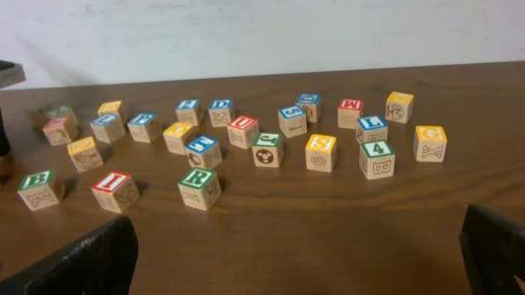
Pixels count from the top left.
> To swap the cube at (322, 143) and the block at (199, 185), which way should someone at the camera slide the cube at (322, 143), right or left? Format: JSON
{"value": "left"}
> Which edge of the image, right or left, is the gripper closer to than the block at (199, 185) is? Format: JSON
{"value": "right"}
